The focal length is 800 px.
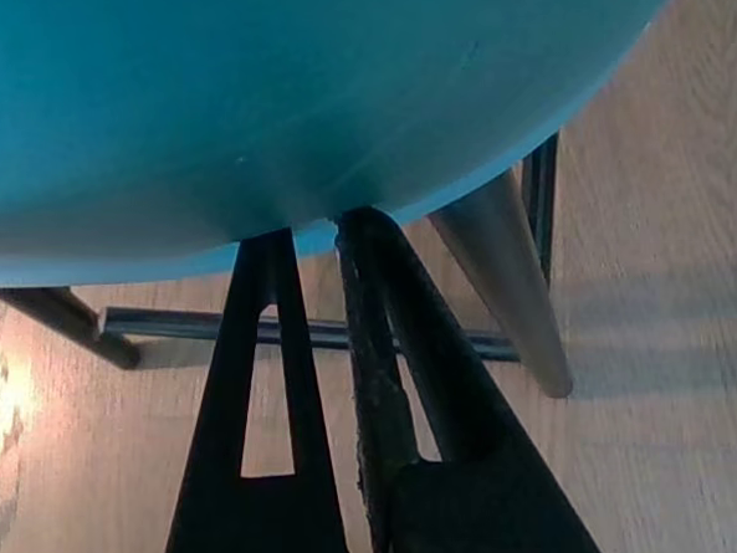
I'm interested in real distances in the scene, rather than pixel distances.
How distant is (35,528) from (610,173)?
2.111 feet

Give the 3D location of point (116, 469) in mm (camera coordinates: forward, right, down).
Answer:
(770, -248, 189)

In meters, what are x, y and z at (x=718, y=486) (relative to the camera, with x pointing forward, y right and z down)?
(0.685, 0.276, 0.167)

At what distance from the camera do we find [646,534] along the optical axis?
0.688m

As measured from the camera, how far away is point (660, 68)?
0.751m

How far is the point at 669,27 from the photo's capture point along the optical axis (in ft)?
2.472

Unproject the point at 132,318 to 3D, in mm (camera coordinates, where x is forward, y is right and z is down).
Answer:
(742, -224, 40)

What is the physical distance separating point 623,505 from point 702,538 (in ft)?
0.203

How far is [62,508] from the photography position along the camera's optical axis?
0.771 meters

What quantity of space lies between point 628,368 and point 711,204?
15.7cm

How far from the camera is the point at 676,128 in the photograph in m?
0.740

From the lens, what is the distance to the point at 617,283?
72.6 cm

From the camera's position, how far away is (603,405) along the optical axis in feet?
2.332

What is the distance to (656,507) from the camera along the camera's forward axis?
69.0 cm

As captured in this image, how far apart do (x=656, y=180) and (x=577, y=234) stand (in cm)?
8.1

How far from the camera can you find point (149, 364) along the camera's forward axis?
2.566 ft
